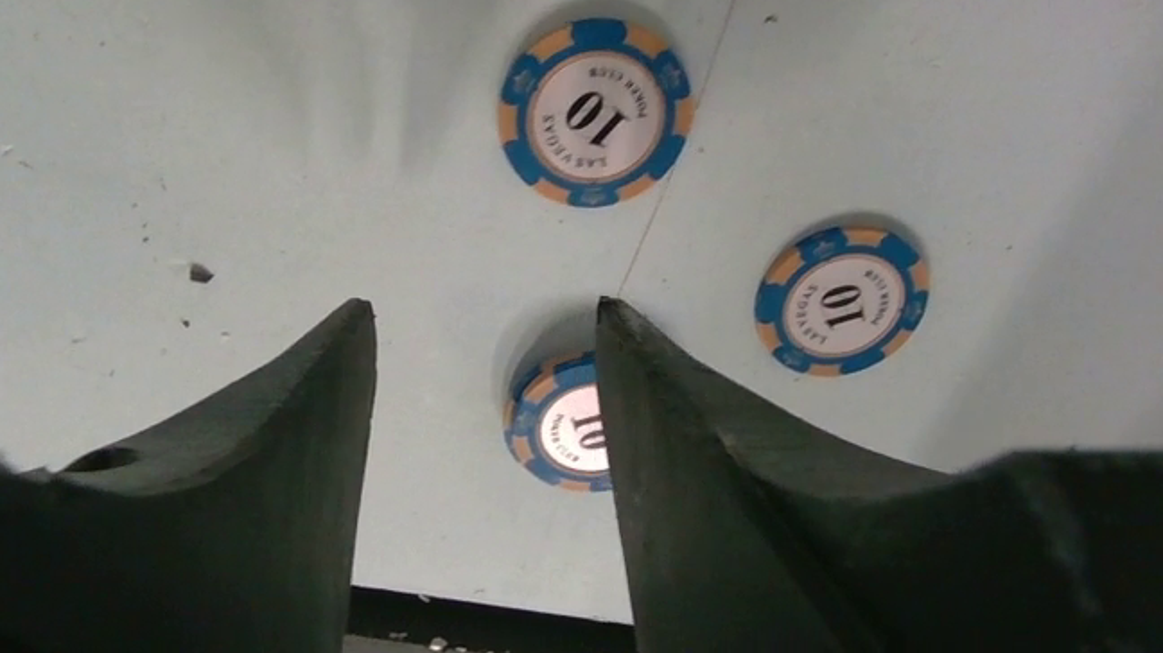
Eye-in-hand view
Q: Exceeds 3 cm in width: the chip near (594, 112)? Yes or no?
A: Yes.
